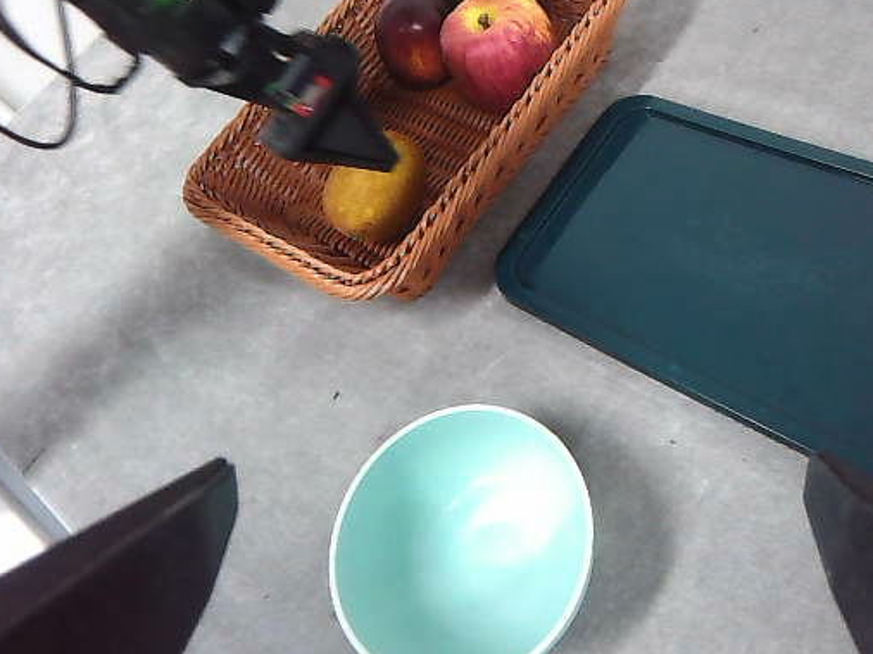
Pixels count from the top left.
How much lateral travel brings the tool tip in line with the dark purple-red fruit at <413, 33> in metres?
Left 0.070 metres

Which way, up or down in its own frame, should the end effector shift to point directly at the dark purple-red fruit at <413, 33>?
Up

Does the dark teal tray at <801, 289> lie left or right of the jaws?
Right

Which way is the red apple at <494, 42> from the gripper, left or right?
Left

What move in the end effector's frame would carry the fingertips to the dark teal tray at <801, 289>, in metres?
Right 0.144 metres, then down 0.071 metres, then forward 0.272 metres

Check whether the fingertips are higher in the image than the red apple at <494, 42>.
No

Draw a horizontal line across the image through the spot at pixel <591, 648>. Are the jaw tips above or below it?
Above

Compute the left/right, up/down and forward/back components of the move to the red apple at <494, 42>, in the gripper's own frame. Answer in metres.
Left 0.016 metres, then up 0.044 metres, then forward 0.380 metres

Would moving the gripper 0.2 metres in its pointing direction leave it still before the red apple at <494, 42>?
Yes

